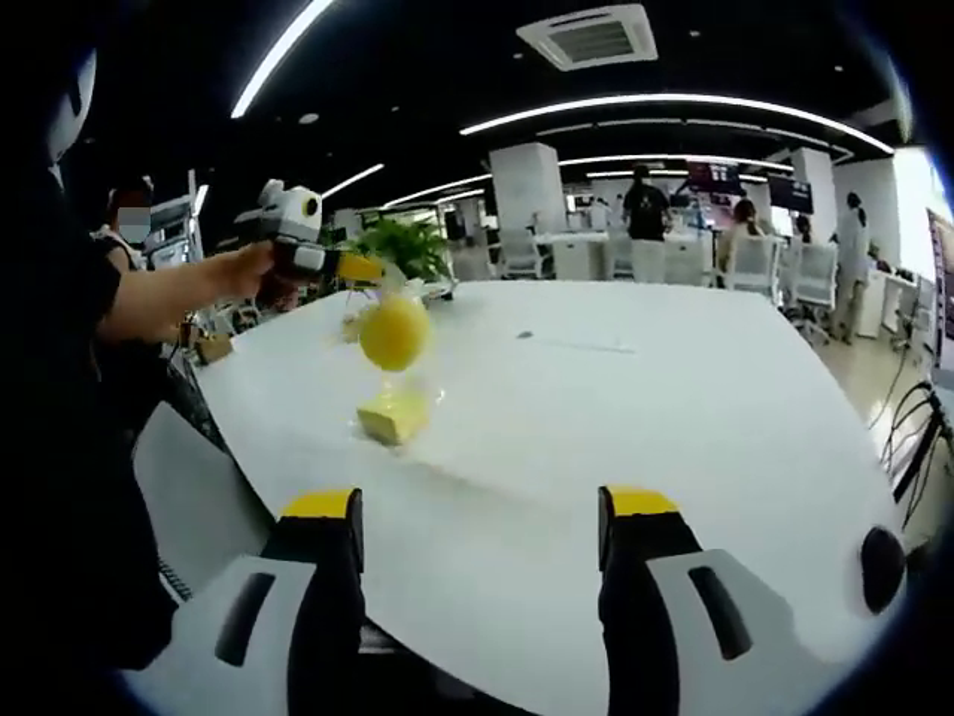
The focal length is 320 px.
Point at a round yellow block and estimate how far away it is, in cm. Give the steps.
Position in the image: (395, 328)
Edge pixels: (369, 359), (423, 305)
Span in the image = √((423 − 369)² + (359 − 305)²) = 76 px
True span ≈ 7.6 cm
Distance from the camera = focal length × true span ÷ span in the image = 320 × 7.6 ÷ 76 = 32.0 cm
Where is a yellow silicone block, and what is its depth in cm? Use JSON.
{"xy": [392, 416], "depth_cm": 39.3}
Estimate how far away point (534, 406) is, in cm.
44.3
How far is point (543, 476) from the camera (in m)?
0.315
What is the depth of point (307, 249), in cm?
28.1
